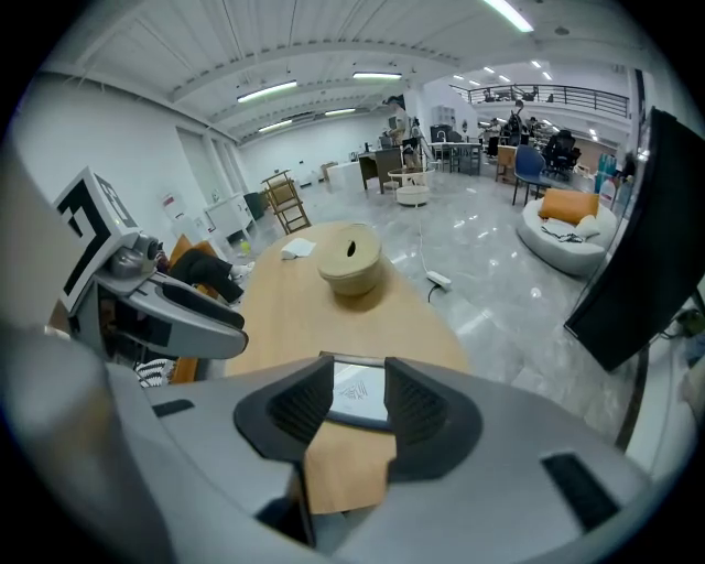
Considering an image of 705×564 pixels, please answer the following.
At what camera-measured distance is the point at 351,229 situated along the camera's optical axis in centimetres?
45.4

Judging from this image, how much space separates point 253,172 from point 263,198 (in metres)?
1.751

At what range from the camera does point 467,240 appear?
47.81 inches

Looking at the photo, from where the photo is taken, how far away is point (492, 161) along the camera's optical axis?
3068 mm

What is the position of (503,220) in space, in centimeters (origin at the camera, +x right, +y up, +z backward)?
(152.1, 58.5, -134.2)

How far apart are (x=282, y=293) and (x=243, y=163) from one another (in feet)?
22.034

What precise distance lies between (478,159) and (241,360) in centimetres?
493.3

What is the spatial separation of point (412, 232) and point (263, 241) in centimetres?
206.9

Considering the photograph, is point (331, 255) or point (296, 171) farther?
point (296, 171)

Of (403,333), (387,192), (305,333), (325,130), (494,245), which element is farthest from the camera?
(325,130)

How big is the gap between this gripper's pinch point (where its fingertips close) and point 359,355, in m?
0.201

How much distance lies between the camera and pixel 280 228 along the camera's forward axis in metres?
2.548

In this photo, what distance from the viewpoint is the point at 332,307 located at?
0.389 meters

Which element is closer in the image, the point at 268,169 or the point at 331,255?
the point at 331,255

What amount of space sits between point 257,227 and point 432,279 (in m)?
3.482

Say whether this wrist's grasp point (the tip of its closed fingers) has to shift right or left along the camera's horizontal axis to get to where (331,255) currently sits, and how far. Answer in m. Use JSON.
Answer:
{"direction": "left", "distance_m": 0.059}

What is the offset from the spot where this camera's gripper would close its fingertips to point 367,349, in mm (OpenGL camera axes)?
(25, -82, -185)

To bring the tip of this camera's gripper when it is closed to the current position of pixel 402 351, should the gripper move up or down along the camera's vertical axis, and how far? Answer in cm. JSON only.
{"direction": "down", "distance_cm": 8.0}

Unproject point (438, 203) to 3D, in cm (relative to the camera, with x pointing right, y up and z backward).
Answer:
(107.1, 97.5, -195.4)

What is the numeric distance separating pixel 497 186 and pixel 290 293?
364.3 centimetres

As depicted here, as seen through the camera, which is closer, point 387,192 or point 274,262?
point 274,262

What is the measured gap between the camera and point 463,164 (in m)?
3.291

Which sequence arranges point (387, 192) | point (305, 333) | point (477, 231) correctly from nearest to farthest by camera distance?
point (305, 333), point (477, 231), point (387, 192)

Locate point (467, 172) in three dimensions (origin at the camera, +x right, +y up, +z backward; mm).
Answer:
(2702, 2578, -3231)

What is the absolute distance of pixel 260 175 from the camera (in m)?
4.722

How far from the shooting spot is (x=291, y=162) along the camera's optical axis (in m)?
4.673

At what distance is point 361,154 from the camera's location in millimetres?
2677
